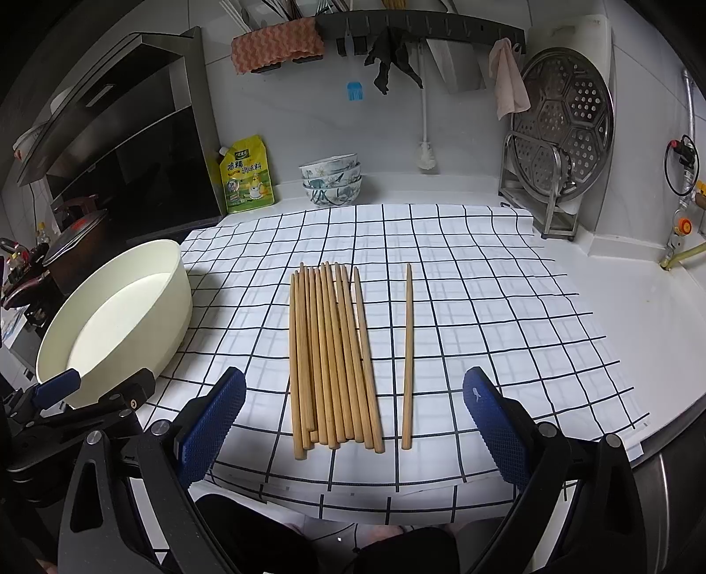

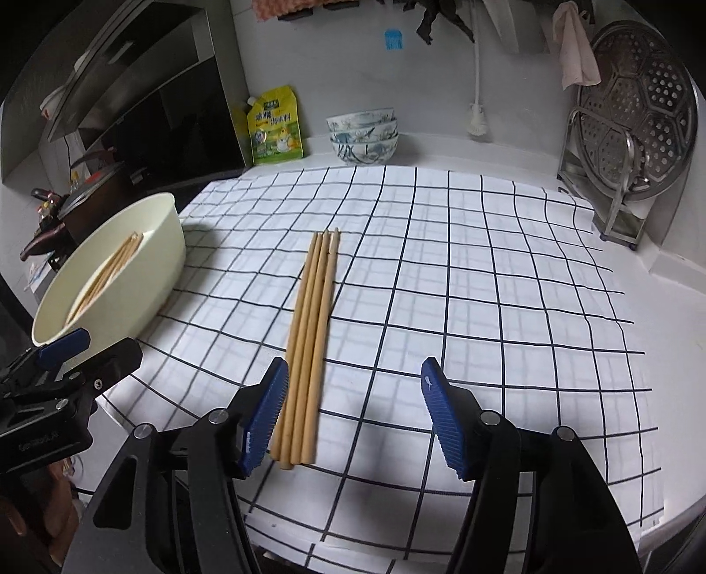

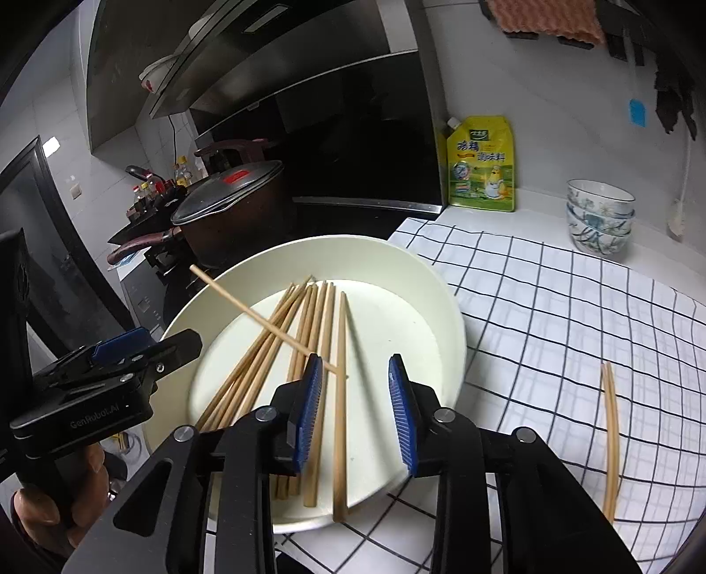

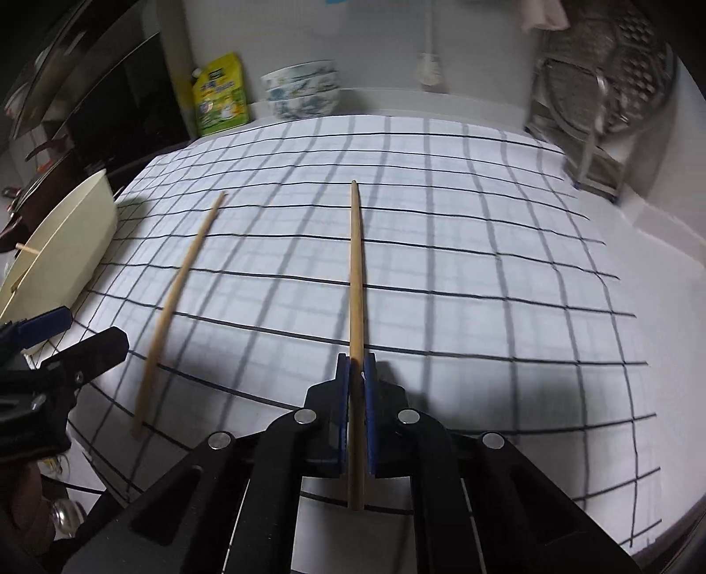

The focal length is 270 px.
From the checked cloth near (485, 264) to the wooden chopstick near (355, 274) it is 8.5 cm.
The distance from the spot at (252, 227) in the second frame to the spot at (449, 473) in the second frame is 34.8 cm.
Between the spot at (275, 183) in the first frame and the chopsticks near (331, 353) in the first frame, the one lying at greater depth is the spot at (275, 183) in the first frame.
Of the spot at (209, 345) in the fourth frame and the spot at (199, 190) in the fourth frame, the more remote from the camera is the spot at (199, 190) in the fourth frame.
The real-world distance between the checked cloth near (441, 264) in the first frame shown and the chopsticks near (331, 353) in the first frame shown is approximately 19.6 cm.
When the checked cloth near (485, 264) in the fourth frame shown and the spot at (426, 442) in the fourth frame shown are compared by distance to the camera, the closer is the spot at (426, 442) in the fourth frame shown.
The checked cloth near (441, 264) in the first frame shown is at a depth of 35.0 cm.
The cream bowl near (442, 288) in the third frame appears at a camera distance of 20.1 cm.
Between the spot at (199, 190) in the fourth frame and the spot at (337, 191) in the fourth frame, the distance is 17.6 cm.
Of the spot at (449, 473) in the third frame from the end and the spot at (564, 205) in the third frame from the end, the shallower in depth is the spot at (449, 473) in the third frame from the end.
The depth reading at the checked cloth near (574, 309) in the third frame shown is 23.7 cm.
